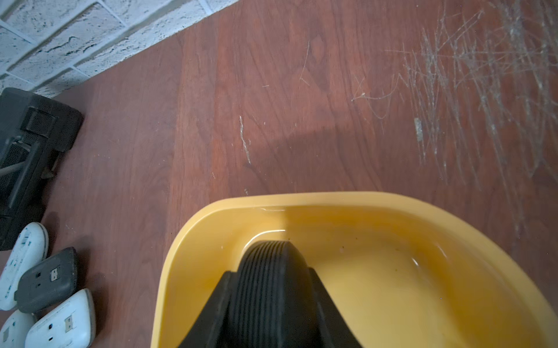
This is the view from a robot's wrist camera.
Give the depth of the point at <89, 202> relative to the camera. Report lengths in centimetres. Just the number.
27.8
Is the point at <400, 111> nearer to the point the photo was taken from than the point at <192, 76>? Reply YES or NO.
YES
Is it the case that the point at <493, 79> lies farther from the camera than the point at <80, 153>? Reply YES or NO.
NO
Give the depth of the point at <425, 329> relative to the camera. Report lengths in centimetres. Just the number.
11.2
